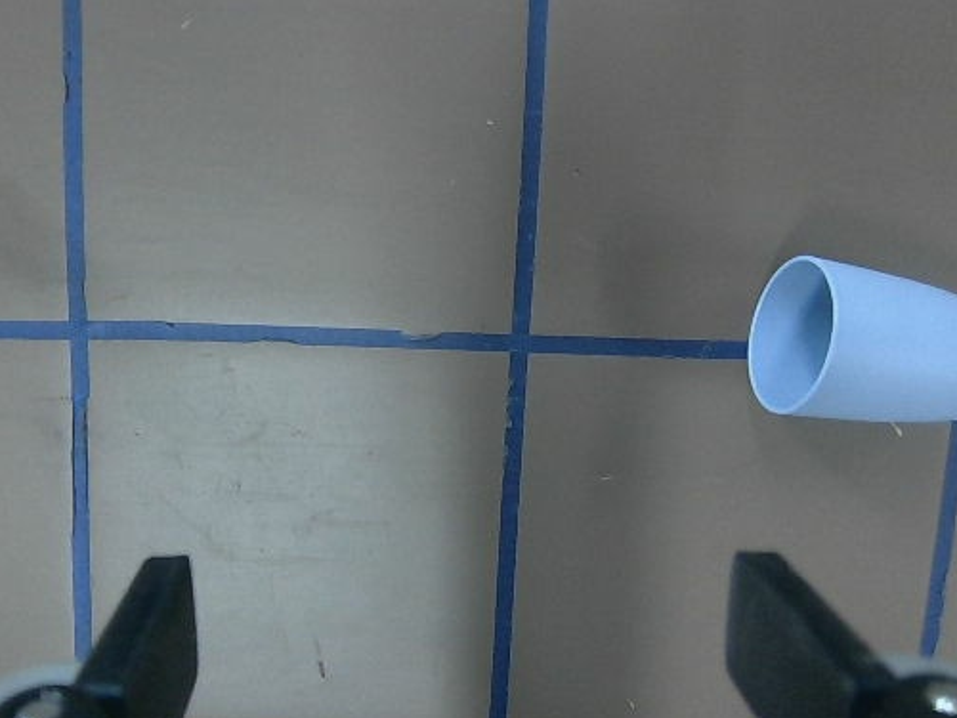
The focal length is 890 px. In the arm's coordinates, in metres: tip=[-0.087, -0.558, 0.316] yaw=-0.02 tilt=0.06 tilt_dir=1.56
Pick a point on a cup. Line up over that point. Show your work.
Cup: pixel (852, 342)
Spot straight below the gripper: (432, 344)
Gap right in the picture: about 0.188 m
Gap up in the picture: about 0.008 m
Picture right, in the arm's axes = (cos(yaw), sin(yaw)) = (cos(-0.02), sin(-0.02)) = (1.000, -0.020)
Picture up, in the arm's axes = (-sin(yaw), cos(yaw)) = (0.020, 1.000)
Move = gap right * picture right + gap up * picture up = 0.188 * (1.000, -0.020) + 0.008 * (0.020, 1.000) = (0.188, 0.004) m
New position = tip + move = (-0.087, -0.558) + (0.188, 0.004) = (0.101, -0.554) m
Distance to move = sqrt(0.188^2 + 0.004^2) = 0.188 m
Lined up to begin with (within 0.02 m)? 0.188 >= 0.02, so no
